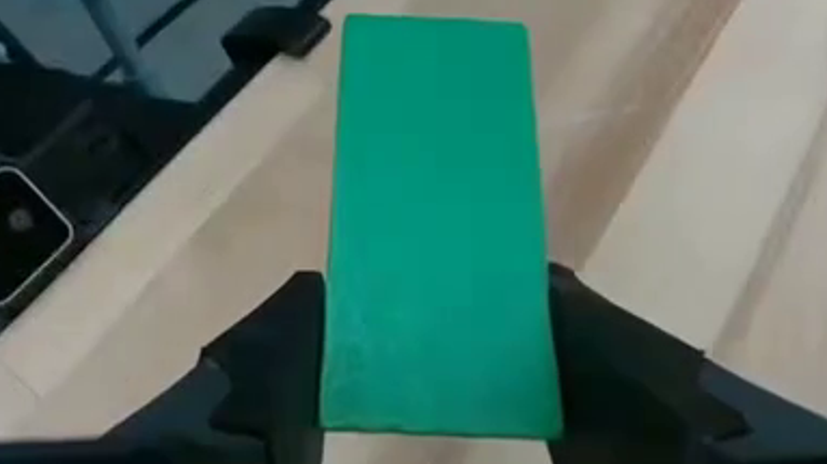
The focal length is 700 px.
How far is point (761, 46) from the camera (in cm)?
25.0
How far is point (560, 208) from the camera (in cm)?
22.9
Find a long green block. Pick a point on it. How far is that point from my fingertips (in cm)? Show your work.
Where the fingertips would meet: pixel (438, 299), depth ~ 10.9 cm
Long green block: pixel (437, 221), depth ~ 9.7 cm
Ahead = object depth - fingertip depth = 9.7 - 10.9 = -1.2 cm
Right of the fingertips ~ -0.1 cm
Down from the fingertips ~ -1.3 cm
Total distance = sqrt(ahead**2 + right**2 + down**2) = sqrt((-1.2)**2 + (-0.1)**2 + (-1.3)**2) = 1.8 cm
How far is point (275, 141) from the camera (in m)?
0.297
